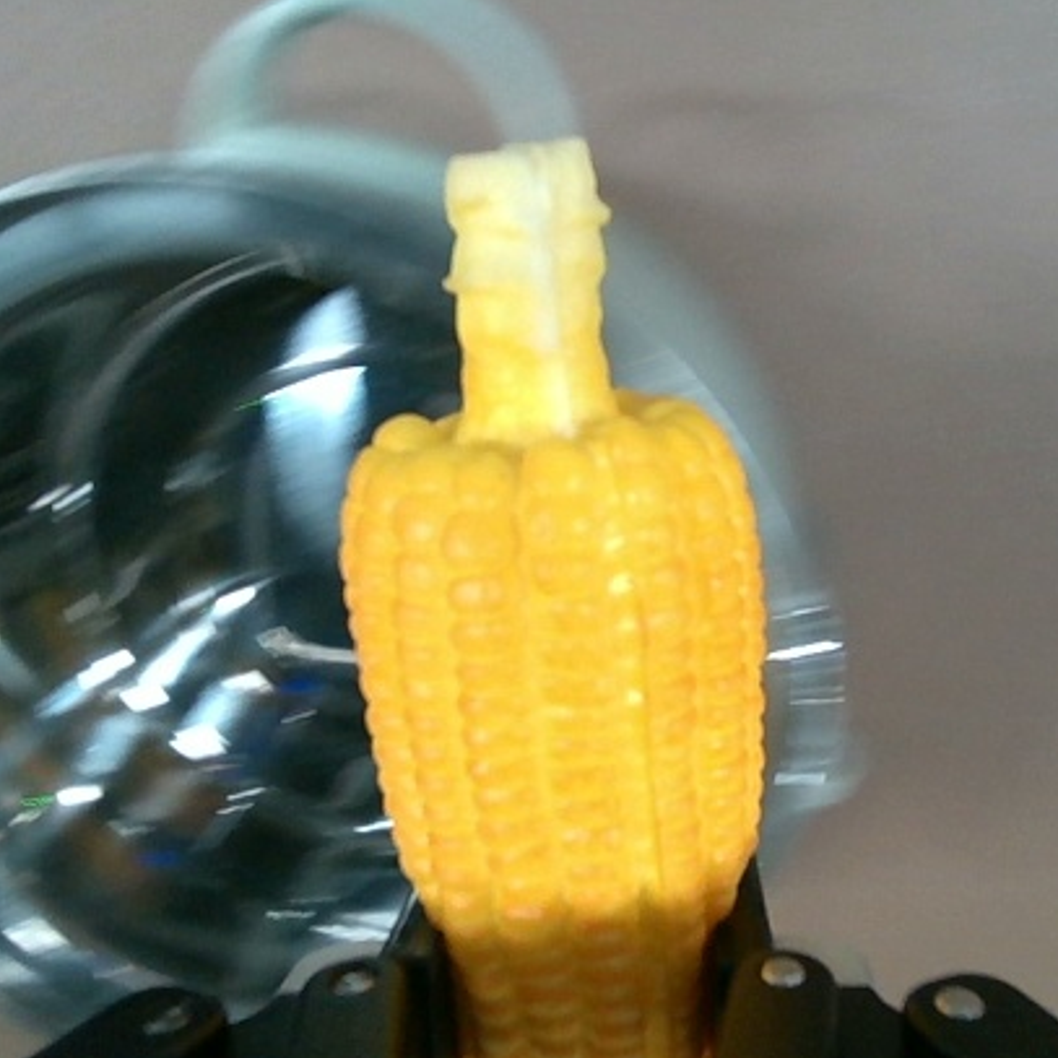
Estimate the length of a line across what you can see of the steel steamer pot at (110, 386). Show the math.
Actual size ~ 28.5 cm
Edge pixels: (26, 1018), (243, 23)
Size in pixels = sqrt((243 - 26)**2 + (1018 - 23)**2) = 1018 px
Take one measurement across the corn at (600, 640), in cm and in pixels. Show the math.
Actual size ~ 4.9 cm
Edge pixels: (362, 677), (762, 615)
Size in pixels = sqrt((762 - 362)**2 + (677 - 615)**2) = 405 px
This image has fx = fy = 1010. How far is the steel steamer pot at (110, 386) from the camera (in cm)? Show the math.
Depth = focal length * actual size / size in pixels = 1010 * 28.5 / 1018 = 28.3 cm
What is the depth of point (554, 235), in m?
0.118
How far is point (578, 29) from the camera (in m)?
0.294
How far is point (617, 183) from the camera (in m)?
0.308
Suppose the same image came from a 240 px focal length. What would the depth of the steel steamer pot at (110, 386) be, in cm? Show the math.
Depth = focal length * actual size / size in pixels = 240 * 28.5 / 1018 = 6.7 cm
